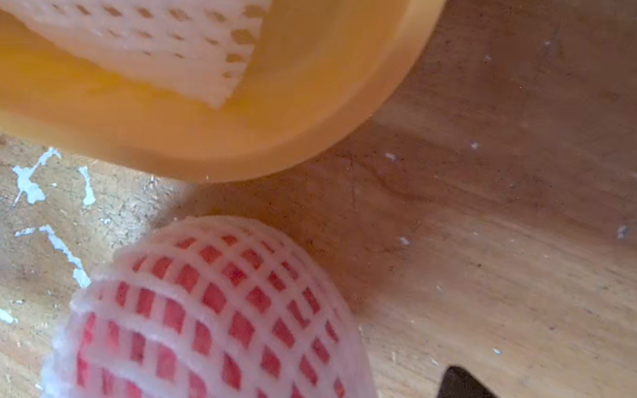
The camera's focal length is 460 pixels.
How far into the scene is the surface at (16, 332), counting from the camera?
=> 18.5 cm.
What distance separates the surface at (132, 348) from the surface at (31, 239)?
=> 10.5 cm.
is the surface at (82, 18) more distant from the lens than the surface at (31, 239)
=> Nope.
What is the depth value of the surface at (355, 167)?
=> 16.3 cm.
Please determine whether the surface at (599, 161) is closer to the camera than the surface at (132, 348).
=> Nope.
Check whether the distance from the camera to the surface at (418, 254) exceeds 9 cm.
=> Yep.
